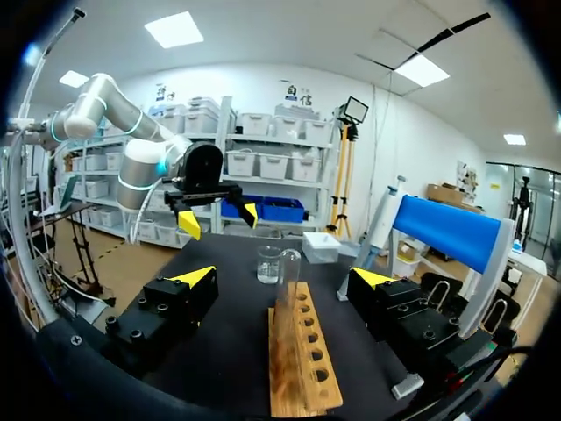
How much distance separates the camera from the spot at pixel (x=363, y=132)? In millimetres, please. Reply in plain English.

The spot at pixel (x=363, y=132) sits 2347 millimetres from the camera.

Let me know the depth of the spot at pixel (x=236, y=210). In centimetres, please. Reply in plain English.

The spot at pixel (x=236, y=210) appears at a camera distance of 182.2 centimetres.

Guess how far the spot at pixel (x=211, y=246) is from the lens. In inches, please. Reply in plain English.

The camera sees the spot at pixel (x=211, y=246) at a depth of 24.5 inches.

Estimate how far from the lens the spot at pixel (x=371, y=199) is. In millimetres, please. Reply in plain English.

The camera sees the spot at pixel (x=371, y=199) at a depth of 2511 millimetres.

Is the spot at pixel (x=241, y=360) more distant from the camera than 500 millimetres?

No.

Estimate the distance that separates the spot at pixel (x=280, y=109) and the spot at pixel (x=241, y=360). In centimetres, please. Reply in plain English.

As the crow flies, the spot at pixel (x=280, y=109) to the spot at pixel (x=241, y=360) is 249.9 centimetres.

